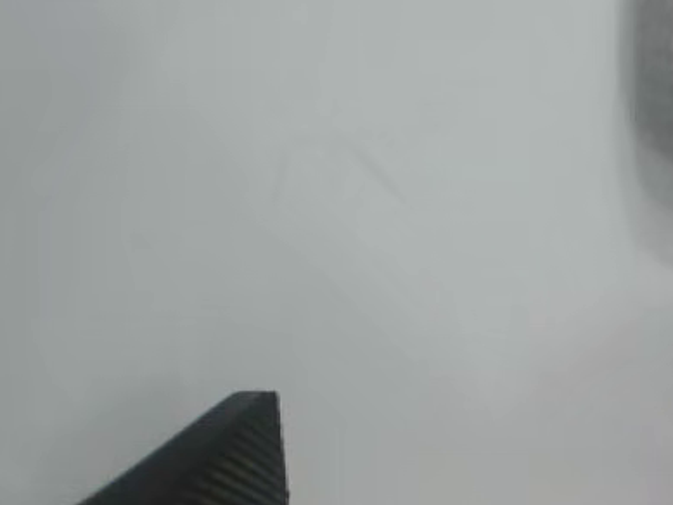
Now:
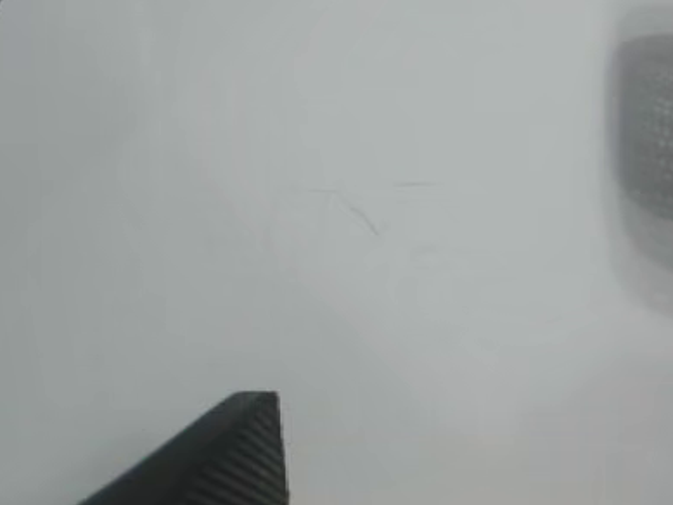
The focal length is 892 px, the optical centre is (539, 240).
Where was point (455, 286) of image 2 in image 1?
[462, 235]
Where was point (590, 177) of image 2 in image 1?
[603, 118]
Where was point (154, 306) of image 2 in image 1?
[152, 256]
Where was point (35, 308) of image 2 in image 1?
[29, 257]
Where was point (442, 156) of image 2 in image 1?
[447, 96]
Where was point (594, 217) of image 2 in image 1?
[606, 161]
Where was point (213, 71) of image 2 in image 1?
[207, 4]
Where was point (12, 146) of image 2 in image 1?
[0, 84]
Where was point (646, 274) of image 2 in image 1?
[660, 222]
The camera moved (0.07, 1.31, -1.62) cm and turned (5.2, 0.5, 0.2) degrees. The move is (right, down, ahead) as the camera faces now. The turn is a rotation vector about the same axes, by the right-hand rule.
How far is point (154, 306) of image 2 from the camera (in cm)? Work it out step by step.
Same point in image 1: (152, 256)
Lens distortion: small
With the camera's turn undone = (152, 256) rotated by (-5.2, -0.5, -0.2) degrees = (141, 339)
Disparity in y = 339 - 306 = 33 px
Pixels from centre = 339 - 240 = 99 px
Depth = (focal length · move down - pixels from centre · move ahead) / disparity = (892 · 1.31 - 99 · (-1.62)) / 33 = (1168.52 - (-160.38)) / 33 = 1328.9 / 33 = 40.3 cm
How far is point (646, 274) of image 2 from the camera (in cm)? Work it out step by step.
Same point in image 1: (660, 222)
Lens distortion: small
With the camera's turn undone = (660, 222) rotated by (-5.2, -0.5, -0.2) degrees = (652, 303)
Disparity in y = 303 - 274 = 29 px
Pixels from centre = 303 - 240 = 63 px
Depth = (focal length · move down - pixels from centre · move ahead) / disparity = (892 · 1.31 - 63 · (-1.62)) / 29 = (1168.52 - (-102.06)) / 29 = 1270.58 / 29 = 43.8 cm
